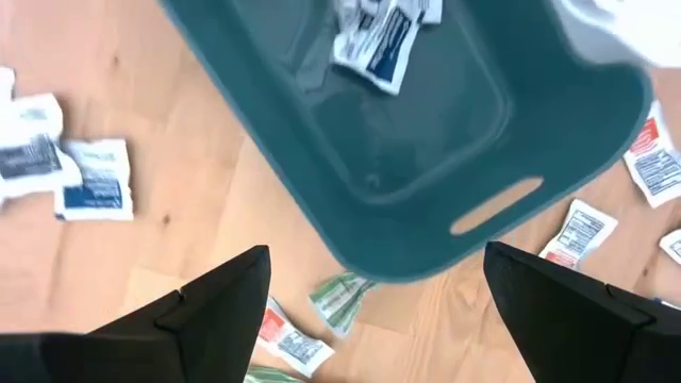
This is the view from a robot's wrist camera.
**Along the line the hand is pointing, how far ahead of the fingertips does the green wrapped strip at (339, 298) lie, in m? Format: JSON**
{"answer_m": 0.09}

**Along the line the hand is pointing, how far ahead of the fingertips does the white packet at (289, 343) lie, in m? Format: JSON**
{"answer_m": 0.09}

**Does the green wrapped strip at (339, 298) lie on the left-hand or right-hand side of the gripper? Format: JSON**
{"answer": "left"}

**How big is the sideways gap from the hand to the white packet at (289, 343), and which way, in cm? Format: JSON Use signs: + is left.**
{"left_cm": 5}

